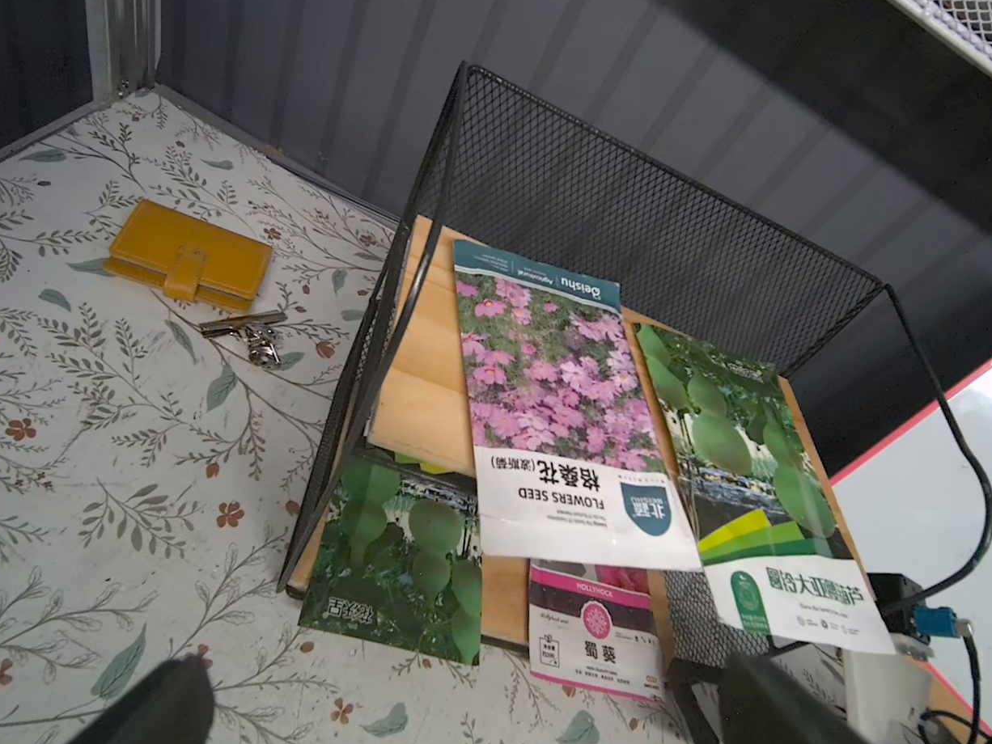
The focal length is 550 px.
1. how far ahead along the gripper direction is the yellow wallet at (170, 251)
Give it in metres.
0.352 m
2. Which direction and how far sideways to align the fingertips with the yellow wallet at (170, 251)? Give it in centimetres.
22.0 cm left
